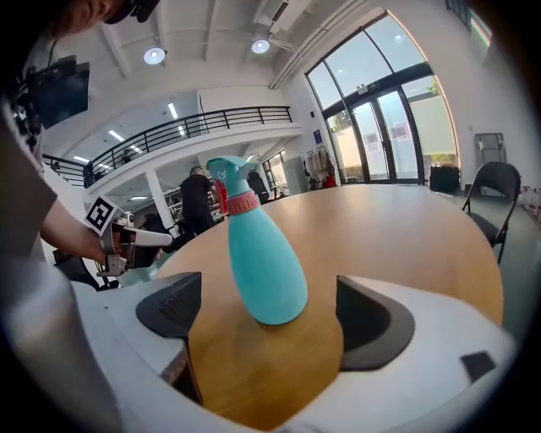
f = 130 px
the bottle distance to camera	0.14 m.
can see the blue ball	No.
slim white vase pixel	Not visible.
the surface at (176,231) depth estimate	2.98 m.
